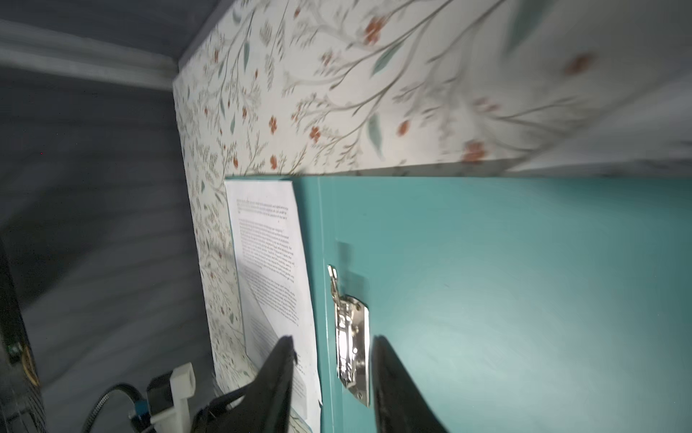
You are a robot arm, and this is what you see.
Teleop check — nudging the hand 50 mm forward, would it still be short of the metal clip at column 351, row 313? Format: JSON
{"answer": true}

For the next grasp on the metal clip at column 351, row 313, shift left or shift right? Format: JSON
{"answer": "right"}

